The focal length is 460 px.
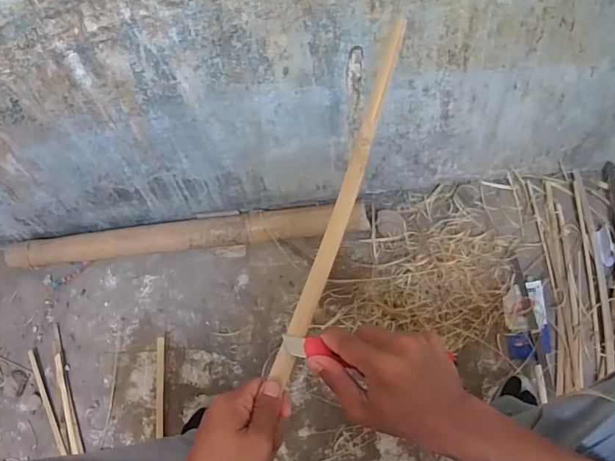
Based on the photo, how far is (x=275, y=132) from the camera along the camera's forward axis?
0.798 m

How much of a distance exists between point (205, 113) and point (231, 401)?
530 millimetres

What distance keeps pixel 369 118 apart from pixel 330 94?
0.284m

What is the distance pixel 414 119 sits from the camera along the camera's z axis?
2.618 ft

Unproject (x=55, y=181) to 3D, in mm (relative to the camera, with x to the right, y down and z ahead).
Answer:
(-505, -106, 817)

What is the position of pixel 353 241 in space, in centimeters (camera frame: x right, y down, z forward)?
(9.3, 2.1, 93.0)

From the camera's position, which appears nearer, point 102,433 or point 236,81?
point 236,81

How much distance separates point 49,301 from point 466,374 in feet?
2.958

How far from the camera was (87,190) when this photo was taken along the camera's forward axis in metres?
0.857

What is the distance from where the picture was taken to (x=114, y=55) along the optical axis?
60.0cm

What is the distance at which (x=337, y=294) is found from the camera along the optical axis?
2.849 ft

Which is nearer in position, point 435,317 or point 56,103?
point 56,103

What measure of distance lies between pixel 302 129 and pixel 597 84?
23.47 inches

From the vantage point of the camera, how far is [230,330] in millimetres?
857

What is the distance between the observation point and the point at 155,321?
87.8 centimetres

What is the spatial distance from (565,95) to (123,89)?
2.613 ft

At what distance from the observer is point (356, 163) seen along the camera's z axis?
442mm

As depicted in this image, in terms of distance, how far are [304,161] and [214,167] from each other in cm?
17.3

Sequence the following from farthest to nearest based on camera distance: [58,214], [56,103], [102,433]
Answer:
[58,214] → [102,433] → [56,103]

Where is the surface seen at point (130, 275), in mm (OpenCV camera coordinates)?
(-380, 97, 932)

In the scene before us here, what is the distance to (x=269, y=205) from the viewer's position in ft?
3.190

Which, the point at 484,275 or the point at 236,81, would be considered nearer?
the point at 236,81

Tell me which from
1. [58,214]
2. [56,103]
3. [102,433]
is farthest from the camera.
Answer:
[58,214]
